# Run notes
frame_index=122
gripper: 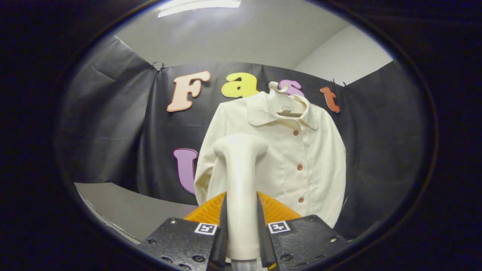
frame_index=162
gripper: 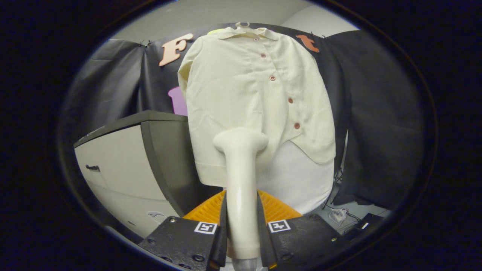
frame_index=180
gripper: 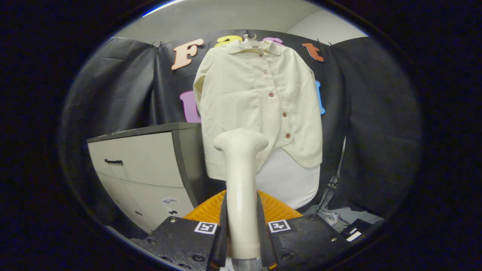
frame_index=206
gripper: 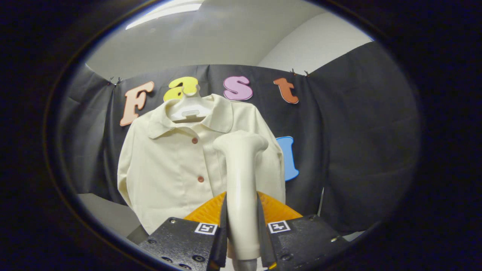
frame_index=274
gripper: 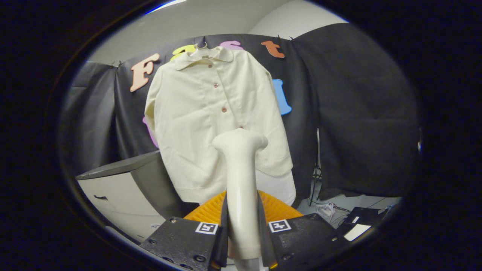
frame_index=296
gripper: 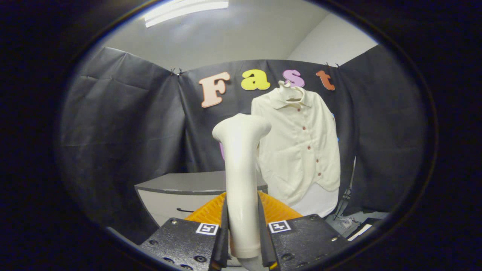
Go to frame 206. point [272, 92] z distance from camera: 82 centimetres
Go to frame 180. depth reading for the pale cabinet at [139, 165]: 22 centimetres
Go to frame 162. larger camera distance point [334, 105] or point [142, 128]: point [334, 105]
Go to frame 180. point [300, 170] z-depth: 38 centimetres
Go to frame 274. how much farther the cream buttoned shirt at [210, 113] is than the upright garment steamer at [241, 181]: 23 centimetres
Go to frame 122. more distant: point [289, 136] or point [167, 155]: point [167, 155]
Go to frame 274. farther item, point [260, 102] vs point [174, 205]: point [260, 102]
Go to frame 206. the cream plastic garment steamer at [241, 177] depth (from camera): 13 centimetres
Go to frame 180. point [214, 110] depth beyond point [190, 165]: 10 centimetres
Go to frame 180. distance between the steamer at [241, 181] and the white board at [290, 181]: 31 centimetres
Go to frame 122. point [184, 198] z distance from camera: 57 centimetres
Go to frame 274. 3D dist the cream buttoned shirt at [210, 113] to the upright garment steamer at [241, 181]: 29 centimetres
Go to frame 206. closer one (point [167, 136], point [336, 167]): point [167, 136]
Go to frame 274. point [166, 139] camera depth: 32 centimetres
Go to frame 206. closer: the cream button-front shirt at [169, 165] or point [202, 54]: the cream button-front shirt at [169, 165]
